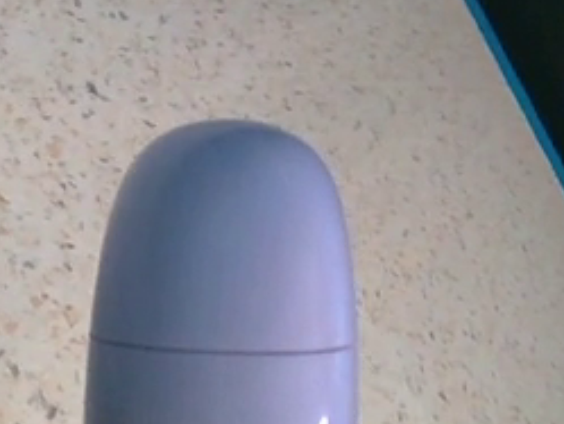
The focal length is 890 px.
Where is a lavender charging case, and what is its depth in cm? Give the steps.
Position in the image: (220, 400)
Opposite edges: (84, 414), (356, 414)
Size in pixels = 356 - 84 = 272 px
Real size ≈ 1.9 cm
Distance = focal length × real size / size in pixels = 890 × 1.9 / 272 = 6.2 cm
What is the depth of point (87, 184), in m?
0.21
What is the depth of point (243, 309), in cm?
6.0
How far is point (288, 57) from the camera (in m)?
0.33
